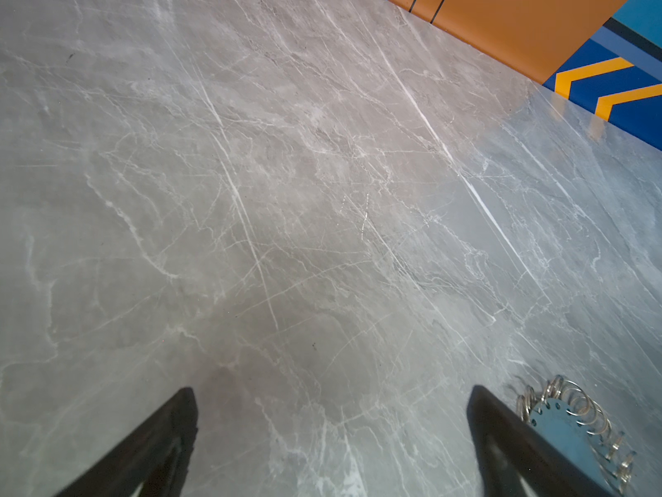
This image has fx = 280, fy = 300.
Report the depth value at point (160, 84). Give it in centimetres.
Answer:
21.1 cm
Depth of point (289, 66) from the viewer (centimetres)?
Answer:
25.8 cm
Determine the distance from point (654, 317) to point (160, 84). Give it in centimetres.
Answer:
49.2 cm
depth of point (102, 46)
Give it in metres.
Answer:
0.209 m
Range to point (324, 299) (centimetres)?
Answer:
18.6 cm
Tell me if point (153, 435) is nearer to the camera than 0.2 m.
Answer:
yes
